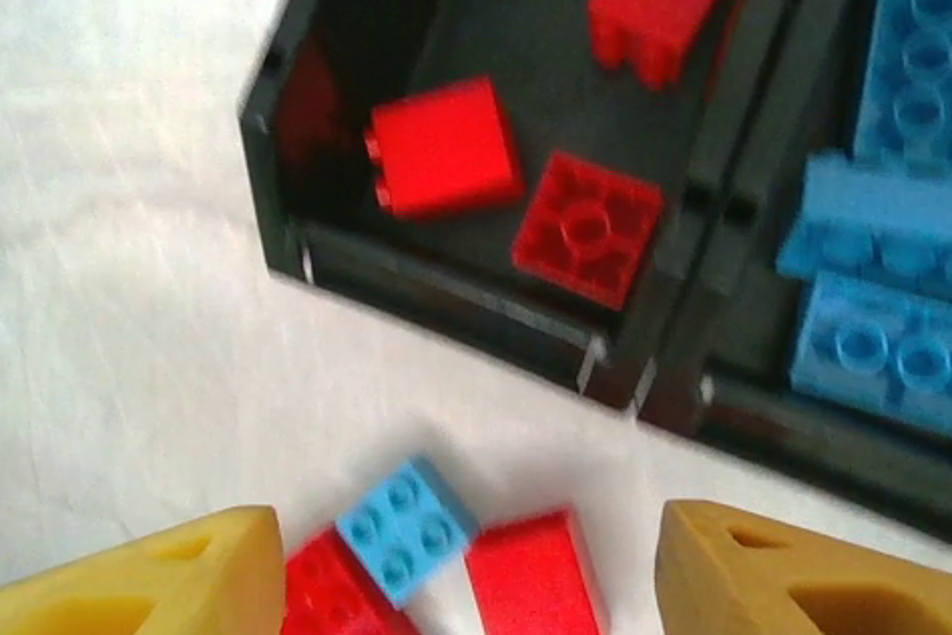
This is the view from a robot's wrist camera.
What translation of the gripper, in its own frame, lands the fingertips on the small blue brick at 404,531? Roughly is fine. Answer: Shift 0.02 metres left, 0.11 metres down and 0.11 metres forward.
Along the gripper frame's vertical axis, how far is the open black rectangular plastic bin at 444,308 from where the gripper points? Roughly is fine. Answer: It's 0.04 metres down.
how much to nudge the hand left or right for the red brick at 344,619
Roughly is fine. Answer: I'd say 0.04 metres left.
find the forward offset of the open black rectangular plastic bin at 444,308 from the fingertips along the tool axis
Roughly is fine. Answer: About 0.13 metres along the axis.
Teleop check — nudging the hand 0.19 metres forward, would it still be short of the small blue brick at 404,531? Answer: No.
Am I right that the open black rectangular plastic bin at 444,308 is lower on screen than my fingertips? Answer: No.
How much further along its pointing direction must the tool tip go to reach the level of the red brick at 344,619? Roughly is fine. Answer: Roughly 0.10 metres ahead of the tips.
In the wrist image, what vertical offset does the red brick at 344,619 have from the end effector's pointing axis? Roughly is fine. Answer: You need 0.14 metres down.
